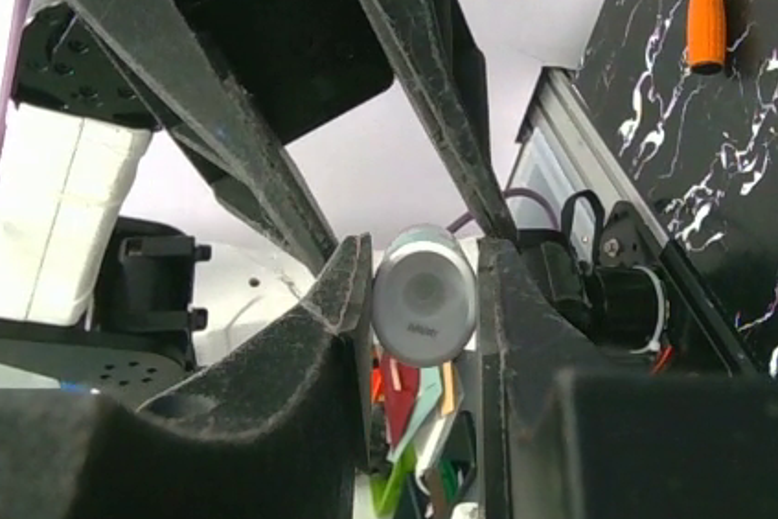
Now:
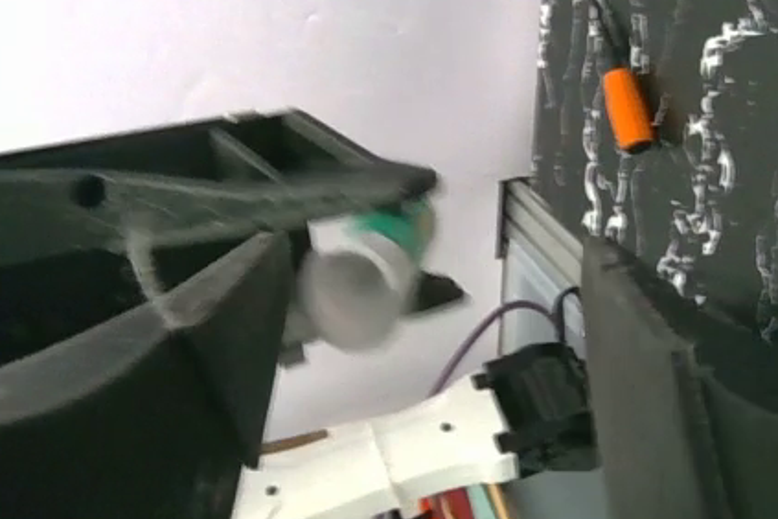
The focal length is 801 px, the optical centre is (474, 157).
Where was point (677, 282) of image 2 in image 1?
[701, 213]
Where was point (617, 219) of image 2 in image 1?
[657, 136]
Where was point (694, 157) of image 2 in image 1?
[763, 93]
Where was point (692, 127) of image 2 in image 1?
[772, 63]
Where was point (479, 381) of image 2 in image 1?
hidden
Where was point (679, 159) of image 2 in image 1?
[746, 91]
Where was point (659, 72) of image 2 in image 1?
out of view
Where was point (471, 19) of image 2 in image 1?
out of view
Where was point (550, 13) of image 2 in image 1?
out of view
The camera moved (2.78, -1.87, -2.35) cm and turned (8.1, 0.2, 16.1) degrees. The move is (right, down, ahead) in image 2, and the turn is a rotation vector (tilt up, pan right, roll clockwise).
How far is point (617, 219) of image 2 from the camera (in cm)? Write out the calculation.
Same point in image 1: (657, 136)
Lens distortion: small
Corrected for the turn = (657, 136) rotated by (-8.1, -0.2, -16.1) degrees = (657, 198)
Shift in x = 657 - 617 = 40 px
Pixels from centre = 657 - 474 = 183 px
Depth = (focal length · move right - pixels from centre · move ahead) / shift = (801 · 2.78 - 183 · (-2.35)) / 40 = (2226.78 - (-430.05)) / 40 = 2656.83 / 40 = 66.4 cm
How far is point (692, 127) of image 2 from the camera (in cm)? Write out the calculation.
Same point in image 1: (772, 63)
Lens distortion: small
Corrected for the turn = (772, 63) rotated by (-8.1, -0.2, -16.1) degrees = (743, 98)
Shift in x = 743 - 692 = 51 px
Pixels from centre = 743 - 474 = 269 px
Depth = (focal length · move right - pixels from centre · move ahead) / shift = (801 · 2.78 - 269 · (-2.35)) / 51 = (2226.78 - (-632.15)) / 51 = 2858.93 / 51 = 56.1 cm
